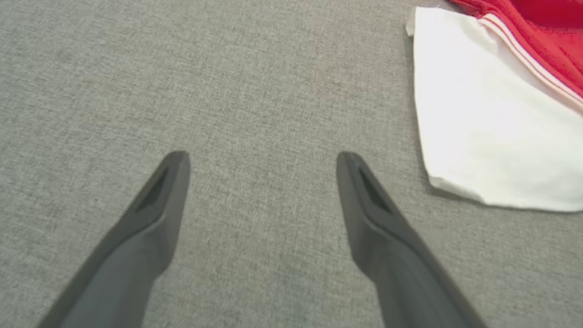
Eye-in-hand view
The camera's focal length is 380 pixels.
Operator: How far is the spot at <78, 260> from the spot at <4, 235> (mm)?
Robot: About 28 mm
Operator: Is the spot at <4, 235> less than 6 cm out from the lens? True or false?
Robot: False
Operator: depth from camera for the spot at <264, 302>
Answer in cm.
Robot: About 13.2 cm
